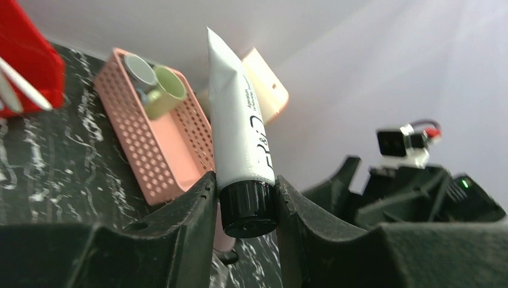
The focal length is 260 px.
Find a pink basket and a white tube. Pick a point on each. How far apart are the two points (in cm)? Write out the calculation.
Pink basket: pixel (165, 160), depth ~ 42.1 cm
White tube: pixel (244, 170), depth ~ 12.8 cm
Offset across the image ~ 13.5 cm
Depth offset = 42.1 - 12.8 = 29.3 cm
Total distance = sqrt(offset across the image**2 + depth offset**2) = sqrt(13.5**2 + 29.3**2) = 32.3 cm
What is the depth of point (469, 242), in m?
0.03
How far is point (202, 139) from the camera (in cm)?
62.5
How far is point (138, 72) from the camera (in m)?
0.48
